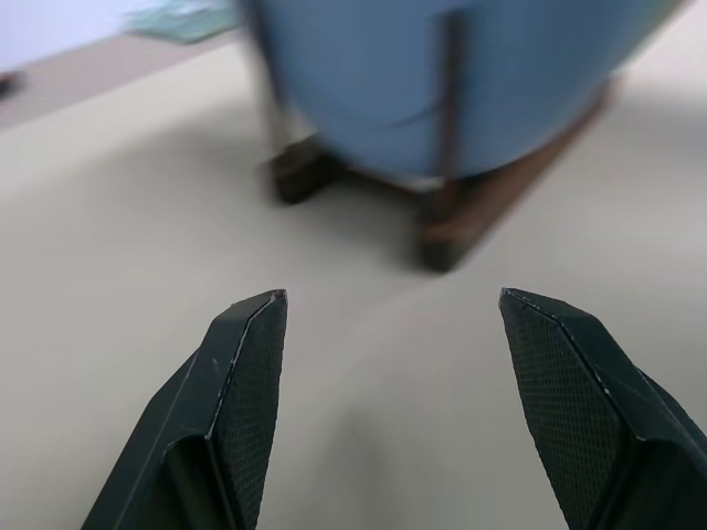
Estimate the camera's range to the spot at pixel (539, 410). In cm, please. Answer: Around 8.3 cm.
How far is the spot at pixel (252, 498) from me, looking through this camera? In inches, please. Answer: Around 2.8 in.
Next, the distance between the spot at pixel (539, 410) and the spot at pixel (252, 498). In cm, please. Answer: Around 5.5 cm.
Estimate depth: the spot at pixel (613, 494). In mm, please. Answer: Around 62 mm.
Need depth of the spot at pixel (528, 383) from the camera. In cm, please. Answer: Around 8.9 cm.
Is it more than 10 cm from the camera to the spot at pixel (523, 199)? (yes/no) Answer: Yes.
